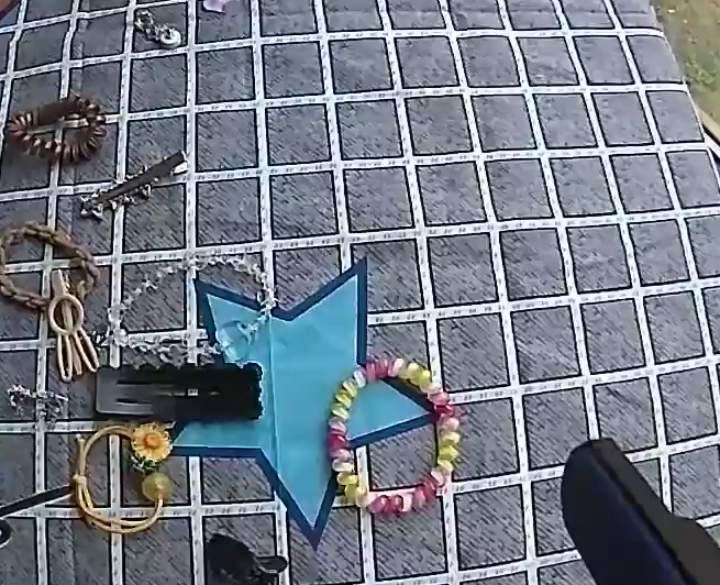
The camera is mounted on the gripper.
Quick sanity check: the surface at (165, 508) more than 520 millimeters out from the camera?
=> No
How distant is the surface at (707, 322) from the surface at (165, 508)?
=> My estimate is 302 millimeters.
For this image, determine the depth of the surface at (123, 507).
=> It's roughly 298 millimeters from the lens.
